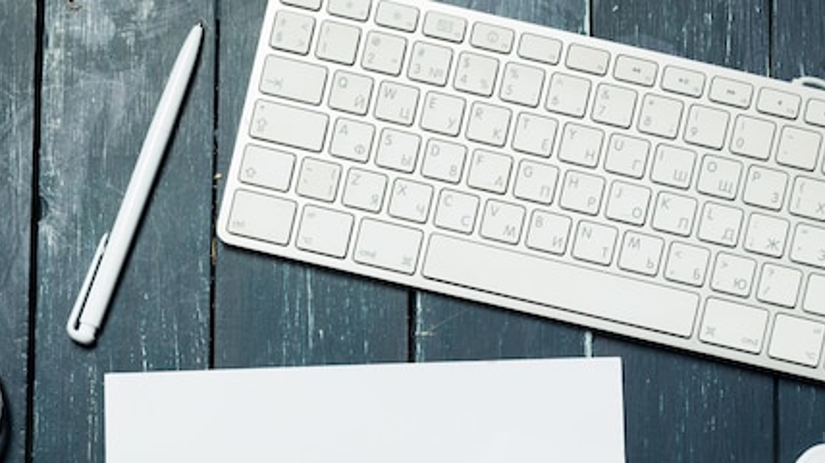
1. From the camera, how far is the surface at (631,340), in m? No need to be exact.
0.81 m
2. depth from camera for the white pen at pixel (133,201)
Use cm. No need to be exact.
82 cm
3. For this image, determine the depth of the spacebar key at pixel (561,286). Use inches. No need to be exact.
32 in
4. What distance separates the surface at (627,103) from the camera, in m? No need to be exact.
0.81 m
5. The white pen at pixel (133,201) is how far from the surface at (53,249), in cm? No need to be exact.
4 cm
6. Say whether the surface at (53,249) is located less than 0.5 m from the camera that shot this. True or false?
False
